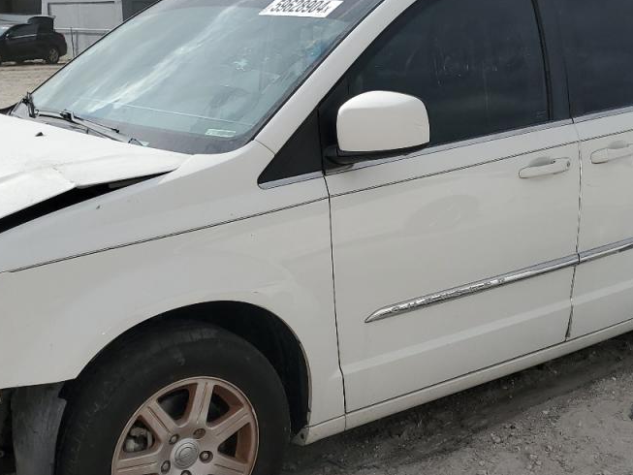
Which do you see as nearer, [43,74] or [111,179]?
[111,179]

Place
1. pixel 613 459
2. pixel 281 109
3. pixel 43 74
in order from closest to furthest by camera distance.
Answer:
pixel 281 109 → pixel 613 459 → pixel 43 74

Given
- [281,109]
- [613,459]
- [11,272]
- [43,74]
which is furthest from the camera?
[43,74]

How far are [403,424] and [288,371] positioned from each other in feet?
3.38

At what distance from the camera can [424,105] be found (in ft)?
11.6

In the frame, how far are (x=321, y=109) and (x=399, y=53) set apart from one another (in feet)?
1.41

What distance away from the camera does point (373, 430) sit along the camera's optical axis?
4.30 metres

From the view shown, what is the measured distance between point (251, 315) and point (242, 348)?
7.3 inches

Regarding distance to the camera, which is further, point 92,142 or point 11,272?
point 92,142

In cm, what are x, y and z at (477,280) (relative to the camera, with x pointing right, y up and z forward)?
(61, -16, 380)

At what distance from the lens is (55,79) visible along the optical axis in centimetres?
450

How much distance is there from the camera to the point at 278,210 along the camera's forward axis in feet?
10.6

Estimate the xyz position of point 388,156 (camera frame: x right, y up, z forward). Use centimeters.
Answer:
(25, 28, 348)

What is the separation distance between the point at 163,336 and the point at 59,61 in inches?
1255

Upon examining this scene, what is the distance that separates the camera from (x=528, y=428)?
14.0ft

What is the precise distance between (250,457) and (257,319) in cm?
45

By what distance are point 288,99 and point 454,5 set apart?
2.80 feet

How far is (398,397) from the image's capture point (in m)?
3.74

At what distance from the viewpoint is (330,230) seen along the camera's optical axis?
11.0 feet

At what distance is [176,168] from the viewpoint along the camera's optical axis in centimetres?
314

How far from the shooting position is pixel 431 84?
3.67 m

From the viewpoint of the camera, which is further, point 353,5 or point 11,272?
point 353,5

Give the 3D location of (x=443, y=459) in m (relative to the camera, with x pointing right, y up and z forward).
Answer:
(0.50, -0.88, 4.03)
